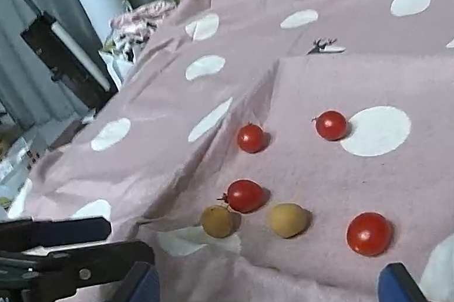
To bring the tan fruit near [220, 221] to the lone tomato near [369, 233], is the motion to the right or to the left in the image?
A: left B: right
B
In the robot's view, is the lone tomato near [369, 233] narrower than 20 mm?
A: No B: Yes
A
